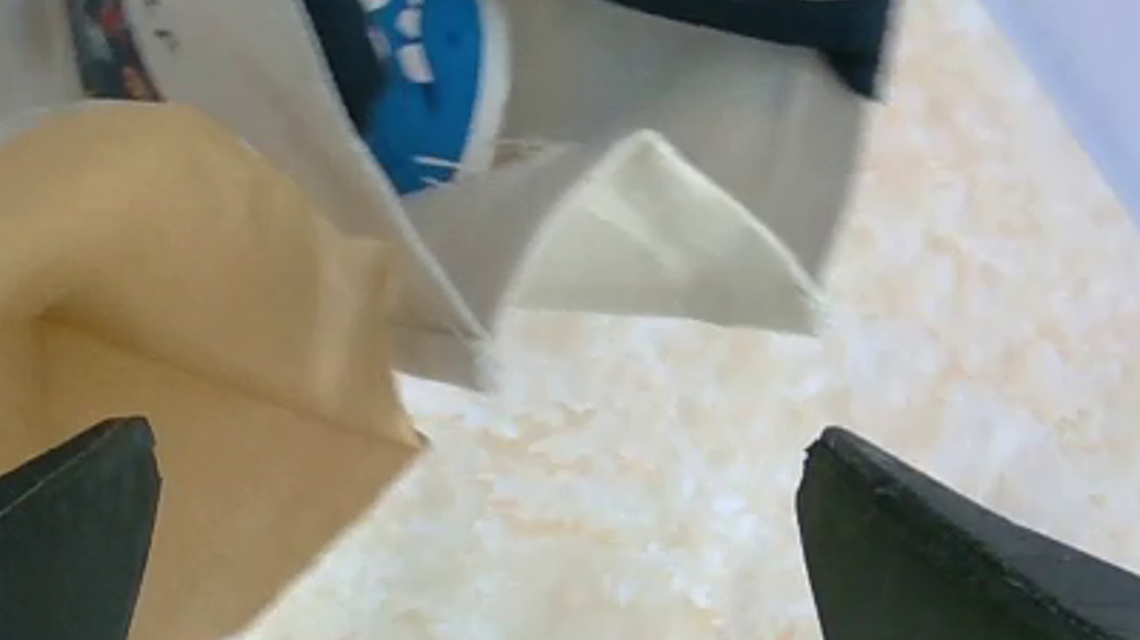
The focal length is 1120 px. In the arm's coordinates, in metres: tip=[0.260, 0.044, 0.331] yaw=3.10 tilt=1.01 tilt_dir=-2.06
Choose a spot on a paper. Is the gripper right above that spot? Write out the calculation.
Paper: at (230, 327)
Going straight down, the gripper lands at: (173, 400)
Offset right in the image ≈ 0.005 m
Offset up in the image ≈ 0.017 m
Image right, in the arm's axes = (cos(yaw), sin(yaw)) = (cos(3.10), sin(3.10)) = (-0.999, 0.042)
Image up, in the arm's axes = (-sin(yaw), cos(yaw)) = (-0.042, -0.999)
Move = offset right × image right + offset up × image up = 0.005 × (-0.999, 0.042) + 0.017 × (-0.042, -0.999) = (-0.006, -0.017) m
Goal = tip + move = (0.260, 0.044) + (-0.006, -0.017) = (0.254, 0.027) m
Distance to move = √((-0.006)² + (-0.017)²) = 0.018 m
Lined up (within 0.02 m)? 0.018 < 0.02, so yes
